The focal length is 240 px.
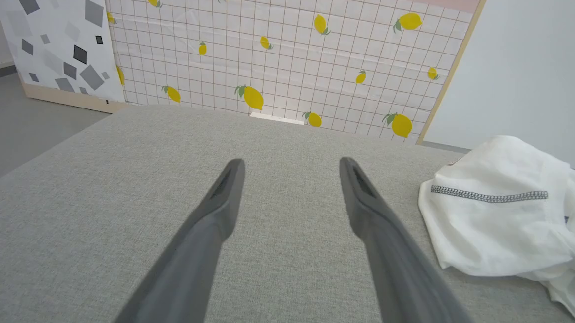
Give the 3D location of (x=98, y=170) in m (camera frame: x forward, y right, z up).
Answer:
(0.276, -0.222, -0.010)

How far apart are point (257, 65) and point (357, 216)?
2.878 feet

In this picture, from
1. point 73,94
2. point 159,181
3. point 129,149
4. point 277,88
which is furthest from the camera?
point 73,94

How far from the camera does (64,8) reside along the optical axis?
81.5 cm

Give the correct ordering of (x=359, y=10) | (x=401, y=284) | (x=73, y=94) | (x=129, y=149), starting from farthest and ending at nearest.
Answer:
(x=73, y=94) → (x=359, y=10) → (x=129, y=149) → (x=401, y=284)

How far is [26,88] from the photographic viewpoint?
3.386 ft

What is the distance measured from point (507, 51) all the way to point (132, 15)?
55.73 inches

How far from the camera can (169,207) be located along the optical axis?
24.3cm

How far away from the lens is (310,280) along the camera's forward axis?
0.202 metres

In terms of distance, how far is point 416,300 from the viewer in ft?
0.187

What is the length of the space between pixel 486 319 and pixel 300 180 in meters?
0.206

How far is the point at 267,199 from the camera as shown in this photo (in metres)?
0.266

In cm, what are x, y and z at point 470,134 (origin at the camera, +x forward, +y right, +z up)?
(109.7, 83.2, 12.3)

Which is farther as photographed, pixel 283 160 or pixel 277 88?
pixel 277 88

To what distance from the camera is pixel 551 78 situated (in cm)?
92.4

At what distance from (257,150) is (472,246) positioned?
259mm

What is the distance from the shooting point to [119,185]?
26.0 centimetres

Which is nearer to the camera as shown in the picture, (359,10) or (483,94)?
(359,10)

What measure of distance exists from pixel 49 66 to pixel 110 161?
1.119 metres

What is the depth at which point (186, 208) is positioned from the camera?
244 millimetres

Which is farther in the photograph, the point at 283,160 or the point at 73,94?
the point at 73,94

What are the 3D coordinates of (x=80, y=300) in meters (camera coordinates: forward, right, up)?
(0.168, -0.148, -0.100)

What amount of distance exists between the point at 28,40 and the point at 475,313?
1540 mm
